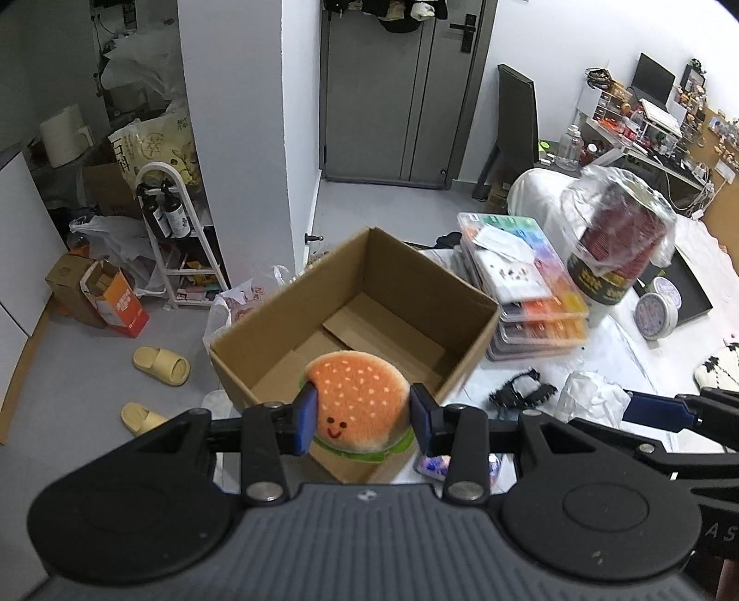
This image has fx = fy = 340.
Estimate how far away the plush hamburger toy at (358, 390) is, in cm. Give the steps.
Actual size ≈ 4.7 cm
Edge pixels: (351, 350), (371, 452)
Apparent size = √((371 − 351)² + (452 − 350)²) = 104 px
Distance from the camera = focal length × actual size ÷ apparent size = 340 × 4.7 ÷ 104 = 15.4 cm
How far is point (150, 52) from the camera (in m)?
0.586
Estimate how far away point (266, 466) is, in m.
0.067
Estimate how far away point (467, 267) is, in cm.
44.1
